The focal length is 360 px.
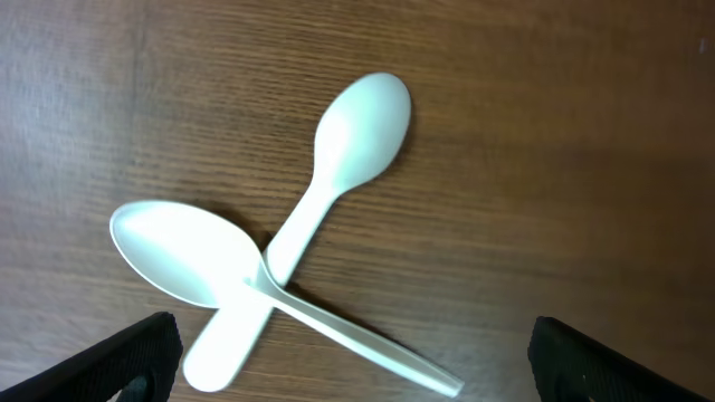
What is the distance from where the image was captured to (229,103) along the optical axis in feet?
0.502

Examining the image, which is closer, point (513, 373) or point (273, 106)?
point (273, 106)

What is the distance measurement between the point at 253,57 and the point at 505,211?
131 mm

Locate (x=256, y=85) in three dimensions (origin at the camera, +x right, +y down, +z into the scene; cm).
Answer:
(-4.1, -4.9, 15.3)

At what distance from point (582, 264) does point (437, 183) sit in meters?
0.082

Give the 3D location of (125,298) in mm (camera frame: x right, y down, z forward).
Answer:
(-100, 43, 157)

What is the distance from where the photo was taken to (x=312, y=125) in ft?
0.513

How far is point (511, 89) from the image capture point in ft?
0.530

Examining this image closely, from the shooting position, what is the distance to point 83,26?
0.145 m

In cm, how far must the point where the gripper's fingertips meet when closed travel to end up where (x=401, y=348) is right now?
8.5

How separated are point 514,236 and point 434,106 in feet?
0.232

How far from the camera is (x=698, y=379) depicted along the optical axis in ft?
0.600

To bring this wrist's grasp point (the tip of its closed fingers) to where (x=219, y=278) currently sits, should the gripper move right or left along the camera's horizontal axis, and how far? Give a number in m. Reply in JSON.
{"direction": "left", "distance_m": 0.057}

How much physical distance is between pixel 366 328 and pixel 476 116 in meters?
0.108

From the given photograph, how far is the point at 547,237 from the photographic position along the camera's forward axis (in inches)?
6.67

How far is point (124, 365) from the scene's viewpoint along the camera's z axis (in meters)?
0.073

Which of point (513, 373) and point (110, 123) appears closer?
point (110, 123)

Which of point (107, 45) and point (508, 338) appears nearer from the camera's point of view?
point (107, 45)

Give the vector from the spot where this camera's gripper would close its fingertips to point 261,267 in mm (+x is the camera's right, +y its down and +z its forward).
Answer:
(-39, -6, 60)

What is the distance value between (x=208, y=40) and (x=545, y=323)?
0.516ft

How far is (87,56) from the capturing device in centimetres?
14.7

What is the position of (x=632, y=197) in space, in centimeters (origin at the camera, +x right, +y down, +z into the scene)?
(13.3, -0.1, 17.1)

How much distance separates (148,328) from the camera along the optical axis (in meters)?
0.081

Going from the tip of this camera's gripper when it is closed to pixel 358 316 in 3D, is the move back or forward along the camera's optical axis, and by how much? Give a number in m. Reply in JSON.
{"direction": "forward", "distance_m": 0.071}

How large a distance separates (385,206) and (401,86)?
0.171 feet
